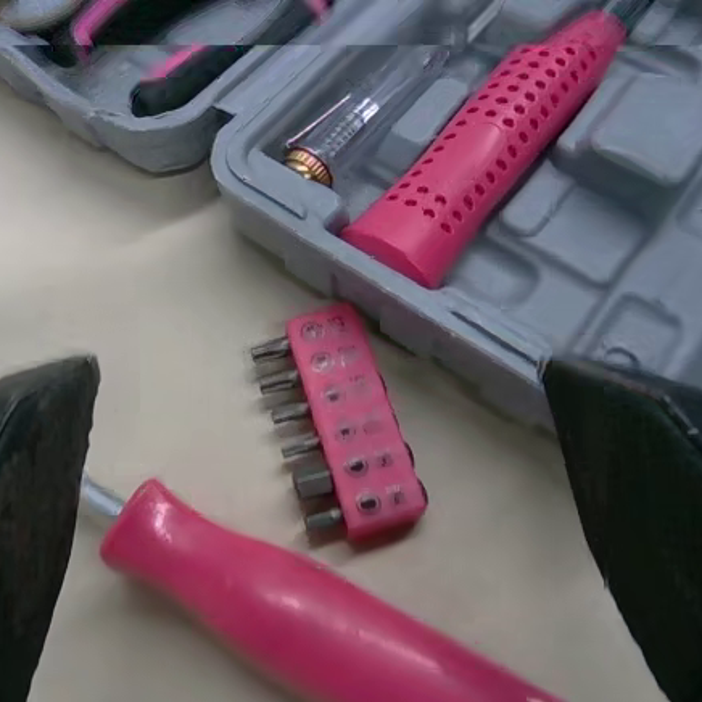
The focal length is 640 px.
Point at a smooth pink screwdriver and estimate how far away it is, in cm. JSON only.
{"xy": [417, 229], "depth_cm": 13.9}
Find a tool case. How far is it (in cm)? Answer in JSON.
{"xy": [651, 248], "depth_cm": 15.5}
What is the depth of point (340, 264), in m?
0.138
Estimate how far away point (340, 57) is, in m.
0.165
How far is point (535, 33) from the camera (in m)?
0.174
